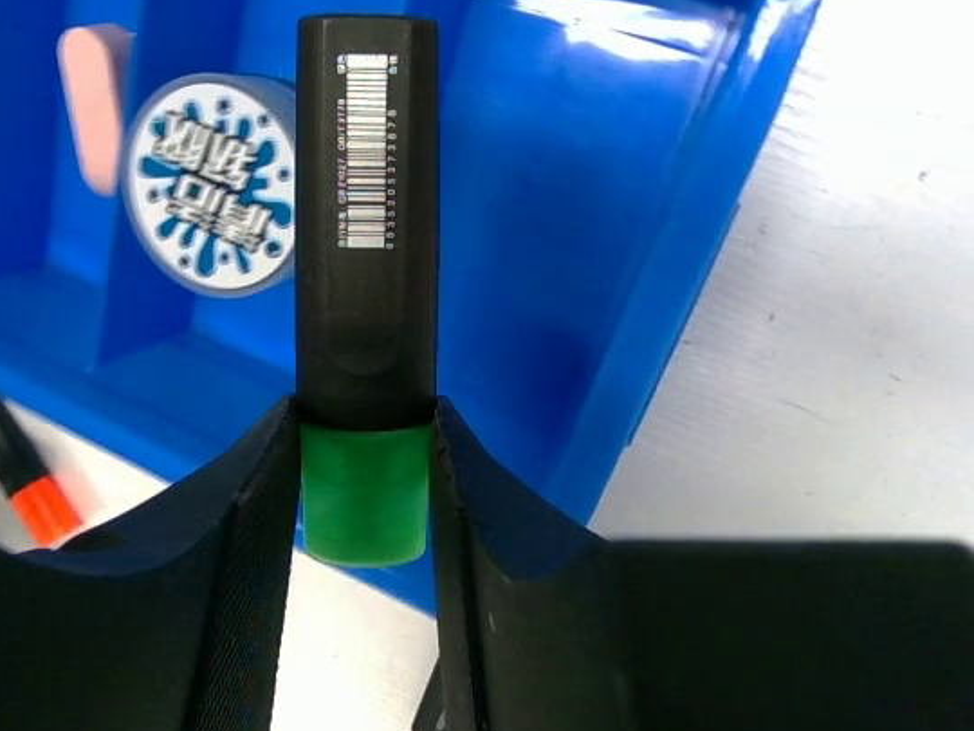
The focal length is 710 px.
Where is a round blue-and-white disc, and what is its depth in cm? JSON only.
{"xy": [208, 183], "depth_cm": 20.2}
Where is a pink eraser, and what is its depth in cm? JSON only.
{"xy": [94, 98], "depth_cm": 24.5}
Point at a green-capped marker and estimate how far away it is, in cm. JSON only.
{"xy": [365, 215], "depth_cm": 12.6}
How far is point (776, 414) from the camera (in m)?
0.235
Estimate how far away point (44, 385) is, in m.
0.239
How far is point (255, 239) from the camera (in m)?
0.201
